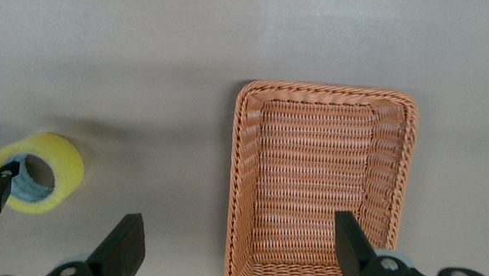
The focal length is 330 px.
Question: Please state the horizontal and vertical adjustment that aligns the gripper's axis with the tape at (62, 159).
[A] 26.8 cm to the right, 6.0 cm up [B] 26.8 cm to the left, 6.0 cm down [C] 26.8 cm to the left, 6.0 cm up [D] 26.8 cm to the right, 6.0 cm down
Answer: B

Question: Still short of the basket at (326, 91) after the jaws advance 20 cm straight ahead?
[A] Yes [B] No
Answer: A

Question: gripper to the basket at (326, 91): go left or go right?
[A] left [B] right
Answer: B

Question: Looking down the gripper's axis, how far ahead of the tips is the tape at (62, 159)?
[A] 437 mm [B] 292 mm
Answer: B

